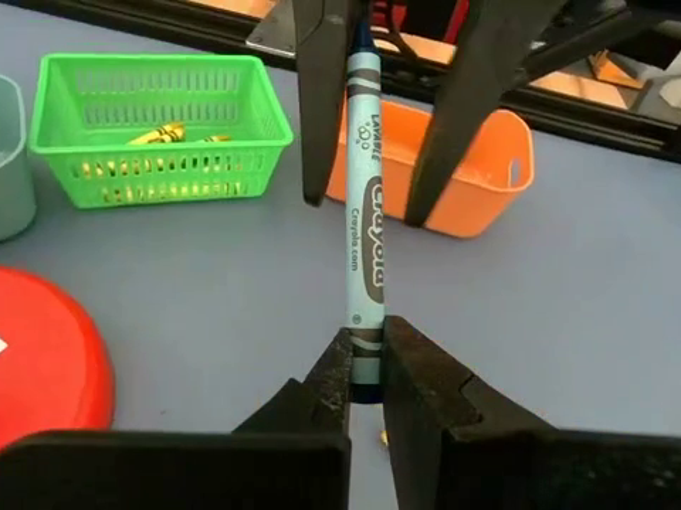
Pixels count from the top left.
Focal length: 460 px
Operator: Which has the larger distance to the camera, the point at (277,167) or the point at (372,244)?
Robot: the point at (277,167)
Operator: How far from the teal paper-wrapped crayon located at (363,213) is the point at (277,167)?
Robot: 25.9 centimetres
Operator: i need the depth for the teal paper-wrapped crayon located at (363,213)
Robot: 10.5 centimetres
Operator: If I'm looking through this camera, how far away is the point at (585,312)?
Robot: 32.0 centimetres
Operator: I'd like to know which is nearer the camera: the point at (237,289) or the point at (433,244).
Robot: the point at (237,289)
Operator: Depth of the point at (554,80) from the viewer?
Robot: 55.4 centimetres
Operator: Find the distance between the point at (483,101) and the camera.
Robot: 10.9 centimetres
